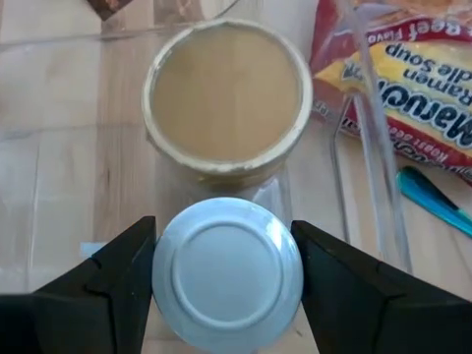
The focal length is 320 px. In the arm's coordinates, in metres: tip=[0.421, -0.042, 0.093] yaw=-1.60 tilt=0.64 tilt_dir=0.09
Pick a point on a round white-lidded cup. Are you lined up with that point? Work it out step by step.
Round white-lidded cup: at (228, 273)
Where the gripper would land if it went straight down: (225, 232)
Gap right in the picture ≈ 0.000 m
Gap up in the picture ≈ -0.013 m
Picture right, in the arm's axes = (cos(yaw), sin(yaw)) = (cos(-1.60), sin(-1.60)) = (-0.029, -1.000)
Picture up, in the arm's axes = (-sin(yaw), cos(yaw)) = (1.000, -0.029)
Move = gap right · picture right + gap up · picture up = 0.000 · (-0.029, -1.000) + (-0.013) · (1.000, -0.029) = (-0.013, 0.000) m
Target = tip + move = (0.421, -0.042) + (-0.013, 0.000) = (0.408, -0.042) m
Distance to move = √((-0.013)² + 0.000²) = 0.013 m
Lined up (within 0.02 m)? 0.013 < 0.02, so yes
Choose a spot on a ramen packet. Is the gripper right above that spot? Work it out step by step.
Ramen packet: at (438, 40)
Where the gripper would land if it went straight down: (225, 232)
Gap right in the picture ≈ 0.123 m
Gap up in the picture ≈ 0.114 m
Picture right, in the arm's axes = (cos(yaw), sin(yaw)) = (cos(-1.60), sin(-1.60)) = (-0.029, -1.000)
Picture up, in the arm's axes = (-sin(yaw), cos(yaw)) = (1.000, -0.029)
Move = gap right · picture right + gap up · picture up = 0.123 · (-0.029, -1.000) + 0.114 · (1.000, -0.029) = (0.110, -0.126) m
Target = tip + move = (0.421, -0.042) + (0.110, -0.126) = (0.531, -0.168) m
Distance to move = √(0.110² + (-0.126)²) = 0.167 m
Lined up (within 0.02 m)? 0.167 ≥ 0.02, so no
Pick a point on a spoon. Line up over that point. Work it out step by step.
Spoon: at (418, 188)
Where the gripper would land if it went straight down: (225, 232)
Gap right in the picture ≈ 0.124 m
Gap up in the picture ≈ 0.039 m
Picture right, in the arm's axes = (cos(yaw), sin(yaw)) = (cos(-1.60), sin(-1.60)) = (-0.029, -1.000)
Picture up, in the arm's axes = (-sin(yaw), cos(yaw)) = (1.000, -0.029)
Move = gap right · picture right + gap up · picture up = 0.124 · (-0.029, -1.000) + 0.039 · (1.000, -0.029) = (0.035, -0.125) m
Target = tip + move = (0.421, -0.042) + (0.035, -0.125) = (0.456, -0.167) m
Distance to move = √(0.035² + (-0.125)²) = 0.130 m
Lined up already (within 0.02 m)? 0.130 ≥ 0.02, so no
